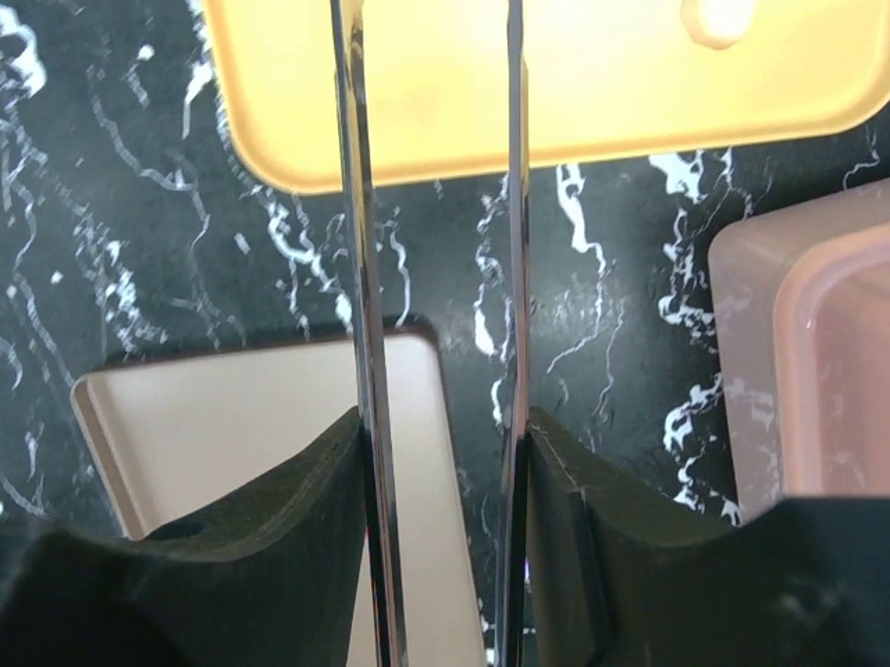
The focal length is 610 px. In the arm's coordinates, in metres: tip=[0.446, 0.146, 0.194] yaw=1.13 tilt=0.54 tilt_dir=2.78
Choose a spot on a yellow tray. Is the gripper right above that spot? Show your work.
Yellow tray: at (558, 84)
Where the gripper would land: (458, 267)
Gap right in the image ~ 0.045 m
Gap up in the image ~ 0.088 m
Image right, in the arm's axes = (cos(yaw), sin(yaw)) = (cos(1.13), sin(1.13)) = (0.427, 0.904)
Image up, in the arm's axes = (-sin(yaw), cos(yaw)) = (-0.904, 0.427)
Move = gap right * image right + gap up * image up = 0.045 * (0.427, 0.904) + 0.088 * (-0.904, 0.427) = (-0.060, 0.078) m
Target = tip + move = (0.446, 0.146) + (-0.060, 0.078) = (0.386, 0.224) m
Distance to move = sqrt((-0.060)**2 + 0.078**2) = 0.098 m
Lined up (within 0.02 m)? 0.098 >= 0.02, so no
